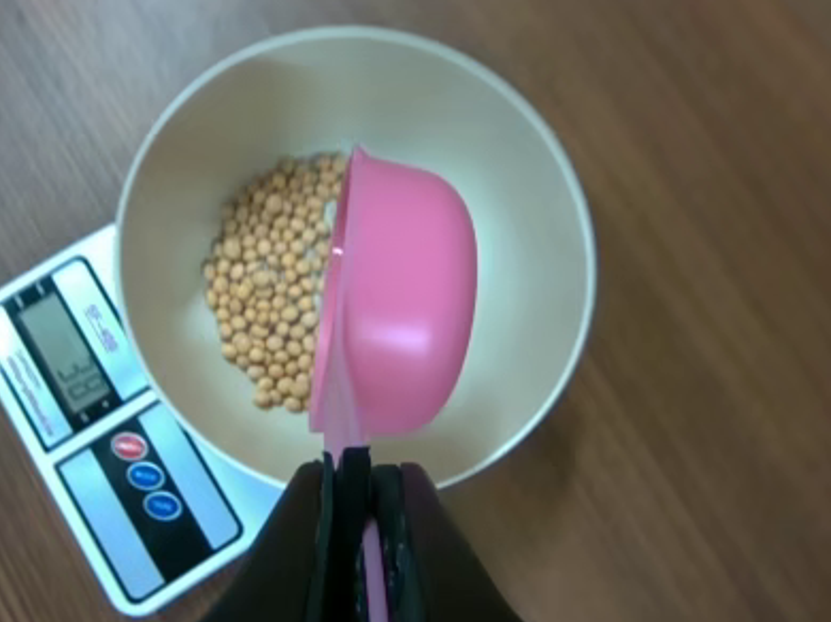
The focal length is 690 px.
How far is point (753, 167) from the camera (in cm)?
38.5
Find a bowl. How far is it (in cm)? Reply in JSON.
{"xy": [324, 88], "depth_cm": 27.9}
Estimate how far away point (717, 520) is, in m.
0.337
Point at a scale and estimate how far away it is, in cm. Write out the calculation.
Pixel: (165, 508)
Edge pixels: (26, 275), (210, 572)
Size in the image = sqrt((210 - 26)^2 + (572 - 275)^2) = 349 px
Real size ≈ 15.2 cm
Depth = focal length * real size / size in the image = 690 * 15.2 / 349 = 30.1 cm
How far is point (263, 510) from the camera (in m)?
0.291
